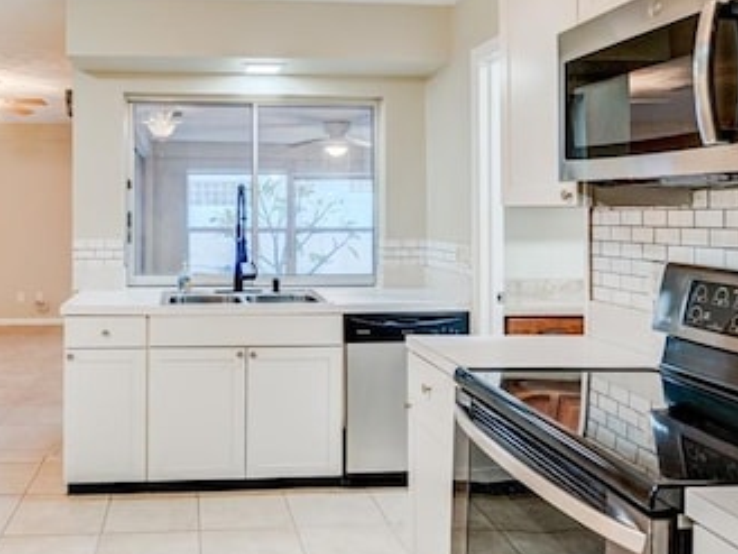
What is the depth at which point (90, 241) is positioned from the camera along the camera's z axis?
3553 mm

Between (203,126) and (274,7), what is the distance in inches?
36.3

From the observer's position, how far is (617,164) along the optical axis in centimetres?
173

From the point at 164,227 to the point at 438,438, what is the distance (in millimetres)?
2459

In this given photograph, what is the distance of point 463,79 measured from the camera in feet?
11.7

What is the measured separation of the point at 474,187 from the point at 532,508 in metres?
2.11

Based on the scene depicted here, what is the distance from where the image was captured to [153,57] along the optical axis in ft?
10.8

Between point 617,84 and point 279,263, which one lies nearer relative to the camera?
point 617,84

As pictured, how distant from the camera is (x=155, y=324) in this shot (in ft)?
10.1

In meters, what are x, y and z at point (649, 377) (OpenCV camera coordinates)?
(0.67, 0.24, 1.89)

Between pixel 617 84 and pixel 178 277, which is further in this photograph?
pixel 178 277

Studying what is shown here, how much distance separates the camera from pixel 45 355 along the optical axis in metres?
5.90

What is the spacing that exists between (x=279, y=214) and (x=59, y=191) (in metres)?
4.30

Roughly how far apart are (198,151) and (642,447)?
321 cm

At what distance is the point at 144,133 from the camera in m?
3.84

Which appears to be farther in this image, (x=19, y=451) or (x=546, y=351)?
(x=19, y=451)

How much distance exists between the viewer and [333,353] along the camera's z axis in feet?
10.9

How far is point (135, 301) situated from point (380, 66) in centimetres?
180

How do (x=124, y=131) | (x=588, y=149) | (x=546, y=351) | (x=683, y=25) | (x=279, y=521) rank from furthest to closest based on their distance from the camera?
1. (x=124, y=131)
2. (x=279, y=521)
3. (x=546, y=351)
4. (x=588, y=149)
5. (x=683, y=25)

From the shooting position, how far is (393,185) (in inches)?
160

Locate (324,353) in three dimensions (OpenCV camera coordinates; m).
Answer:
(-0.23, 0.35, 3.31)

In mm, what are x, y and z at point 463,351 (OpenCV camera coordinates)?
(261, 210, 2164)

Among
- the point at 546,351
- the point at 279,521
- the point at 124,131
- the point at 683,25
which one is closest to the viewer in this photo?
the point at 683,25
